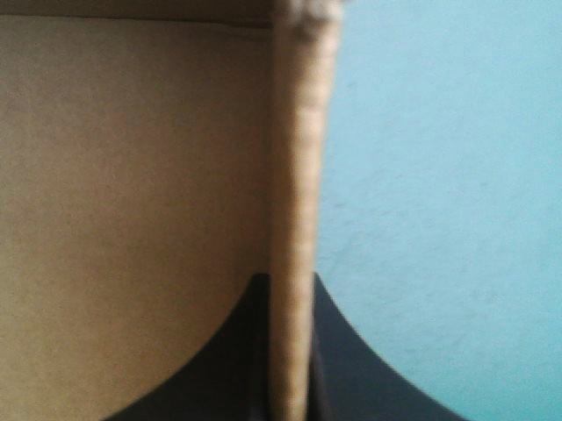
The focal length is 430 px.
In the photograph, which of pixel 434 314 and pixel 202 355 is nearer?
pixel 202 355

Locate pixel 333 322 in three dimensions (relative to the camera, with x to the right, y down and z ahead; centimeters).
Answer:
(1.1, 2.8, 9.2)

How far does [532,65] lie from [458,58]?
1.93 inches

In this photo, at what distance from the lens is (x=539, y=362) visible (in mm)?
276

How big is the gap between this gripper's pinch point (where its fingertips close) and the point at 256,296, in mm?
22

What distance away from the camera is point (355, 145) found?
25.1 centimetres

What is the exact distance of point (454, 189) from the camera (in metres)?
0.262

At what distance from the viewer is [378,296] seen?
0.257m

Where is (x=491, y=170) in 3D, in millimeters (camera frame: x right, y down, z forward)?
(128, -12, 266)

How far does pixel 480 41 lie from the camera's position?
0.261m

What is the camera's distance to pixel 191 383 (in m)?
0.069

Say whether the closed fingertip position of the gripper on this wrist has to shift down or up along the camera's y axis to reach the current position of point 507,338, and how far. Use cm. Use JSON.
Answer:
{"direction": "down", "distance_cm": 6.0}

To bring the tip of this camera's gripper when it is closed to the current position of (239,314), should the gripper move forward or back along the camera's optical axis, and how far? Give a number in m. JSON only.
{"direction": "back", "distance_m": 0.027}

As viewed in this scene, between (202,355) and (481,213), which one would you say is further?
(481,213)

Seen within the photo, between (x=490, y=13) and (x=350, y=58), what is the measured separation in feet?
0.299

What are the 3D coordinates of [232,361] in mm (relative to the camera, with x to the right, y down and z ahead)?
(-8, 30, 76)

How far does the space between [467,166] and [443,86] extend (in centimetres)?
5.0

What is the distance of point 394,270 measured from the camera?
0.258 meters

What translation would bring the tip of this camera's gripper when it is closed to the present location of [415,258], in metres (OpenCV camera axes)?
(0.080, 0.009, 0.137)

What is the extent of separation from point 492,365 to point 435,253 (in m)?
0.080

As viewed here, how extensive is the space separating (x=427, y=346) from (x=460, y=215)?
0.268 ft

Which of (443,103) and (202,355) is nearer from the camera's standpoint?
(202,355)

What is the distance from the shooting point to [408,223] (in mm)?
258

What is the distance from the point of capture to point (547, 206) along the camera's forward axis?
0.897 ft

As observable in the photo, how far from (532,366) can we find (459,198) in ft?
0.386
